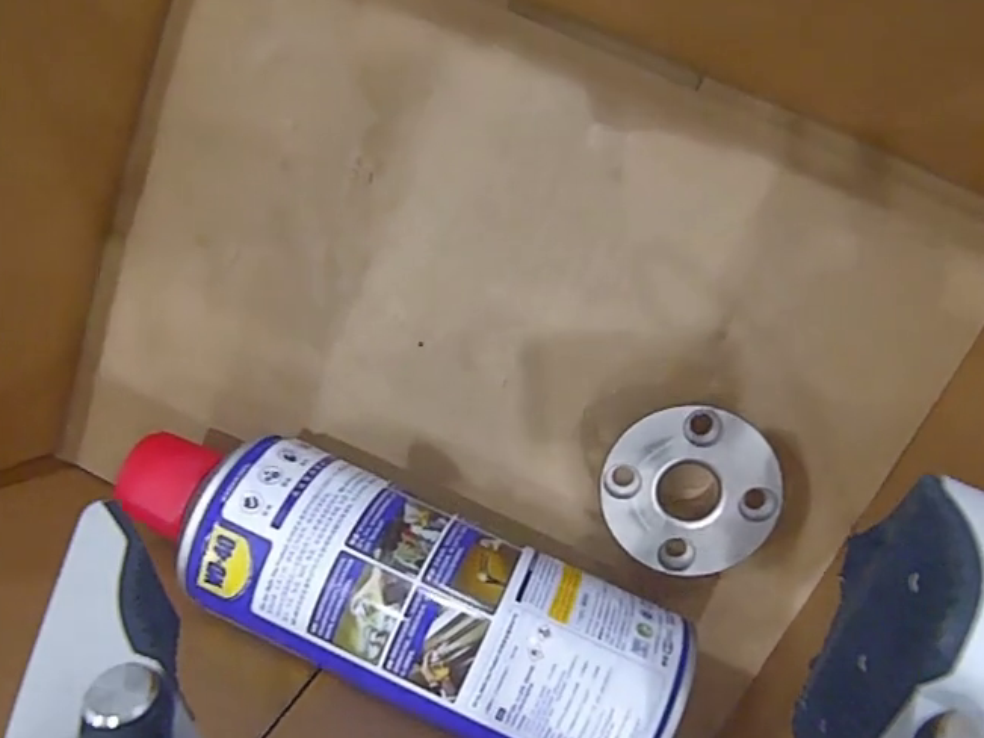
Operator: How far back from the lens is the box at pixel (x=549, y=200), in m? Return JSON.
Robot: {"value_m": 0.236}
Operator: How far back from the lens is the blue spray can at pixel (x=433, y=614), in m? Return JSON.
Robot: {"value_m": 0.212}
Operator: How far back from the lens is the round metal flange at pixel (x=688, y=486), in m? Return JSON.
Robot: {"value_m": 0.242}
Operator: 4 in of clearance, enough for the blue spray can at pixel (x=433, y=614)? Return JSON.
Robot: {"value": true}
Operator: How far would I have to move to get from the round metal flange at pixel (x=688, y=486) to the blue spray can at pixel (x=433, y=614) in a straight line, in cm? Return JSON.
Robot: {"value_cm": 9.5}
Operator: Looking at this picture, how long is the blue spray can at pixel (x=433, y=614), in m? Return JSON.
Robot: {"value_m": 0.192}
